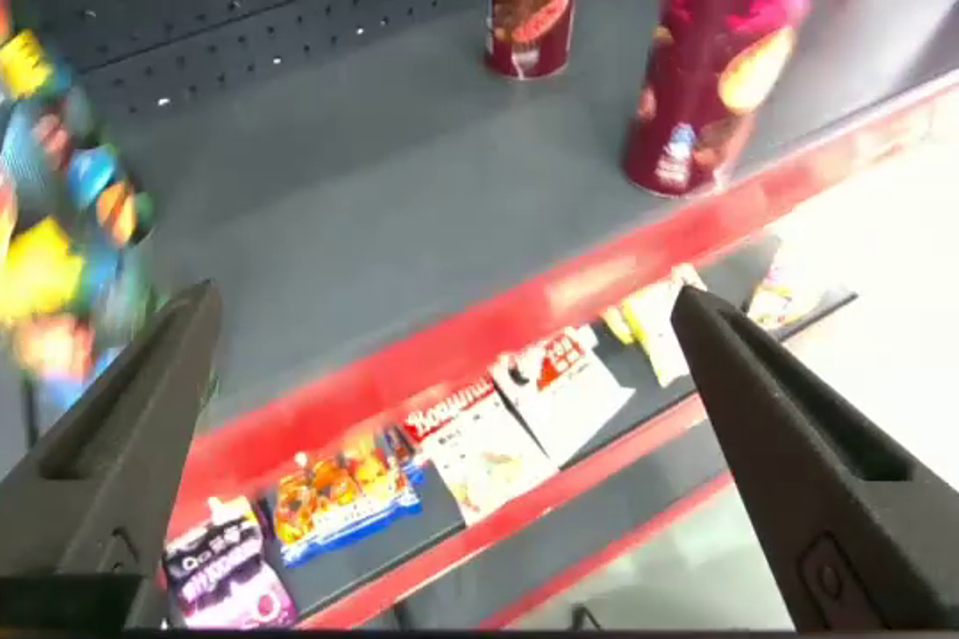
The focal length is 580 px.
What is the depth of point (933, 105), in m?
0.391
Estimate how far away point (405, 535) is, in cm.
64.7
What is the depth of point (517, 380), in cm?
70.6
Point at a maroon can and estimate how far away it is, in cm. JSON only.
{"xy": [721, 38], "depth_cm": 28.1}
